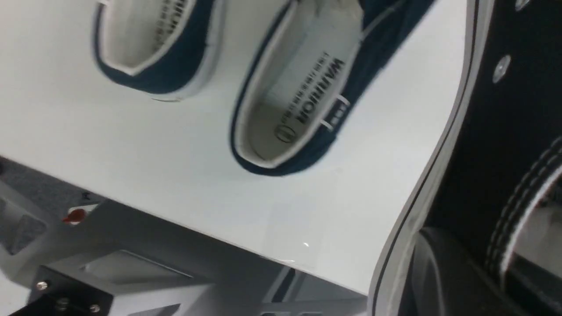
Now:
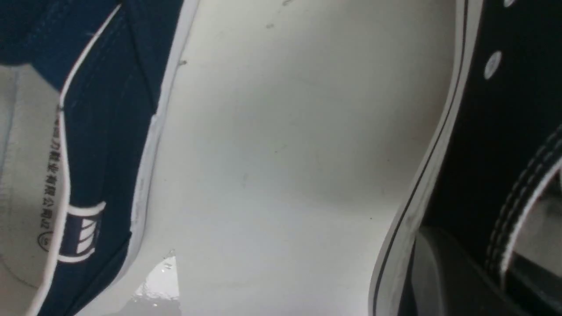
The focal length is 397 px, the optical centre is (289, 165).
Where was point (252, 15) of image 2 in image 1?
[451, 27]
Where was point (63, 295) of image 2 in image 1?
[310, 150]
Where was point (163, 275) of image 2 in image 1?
[331, 187]
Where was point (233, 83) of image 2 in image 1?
[424, 66]
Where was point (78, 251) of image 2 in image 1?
[332, 123]
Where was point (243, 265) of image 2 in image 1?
[388, 196]
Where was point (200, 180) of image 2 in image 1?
[379, 126]
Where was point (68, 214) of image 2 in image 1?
[337, 98]
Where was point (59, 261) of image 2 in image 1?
[322, 124]
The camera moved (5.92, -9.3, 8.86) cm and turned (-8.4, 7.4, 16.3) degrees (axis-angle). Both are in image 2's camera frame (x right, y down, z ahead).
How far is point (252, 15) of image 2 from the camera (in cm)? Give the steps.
Same point in image 1: (451, 27)
Lens distortion: small
Corrected for the turn = (451, 27) rotated by (8.4, -7.4, -16.3) degrees = (349, -70)
Parallax in x = 349 - 252 = 97 px
Pixels from centre = 349 - 289 = 60 px
Depth = (focal length × move right - pixels from centre × move ahead) / parallax = (397 × 5.92 - 60 × 8.86) / 97 = (2350.24 - 531.6) / 97 = 1818.64 / 97 = 18.7 cm
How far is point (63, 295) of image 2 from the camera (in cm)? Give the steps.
Same point in image 1: (310, 150)
Lens distortion: small
Corrected for the turn = (310, 150) rotated by (8.4, -7.4, -16.3) degrees = (246, 93)
Parallax in y = 93 - 295 = -202 px
Pixels from centre = 93 - 165 = -72 px
Depth = (focal length × move down - pixels from centre × move ahead) / parallax = (397 × (-9.3) - (-72) × 8.86) / (-202) = (-3692.1 - (-637.92)) / (-202) = -3054.18 / (-202) = 15.1 cm
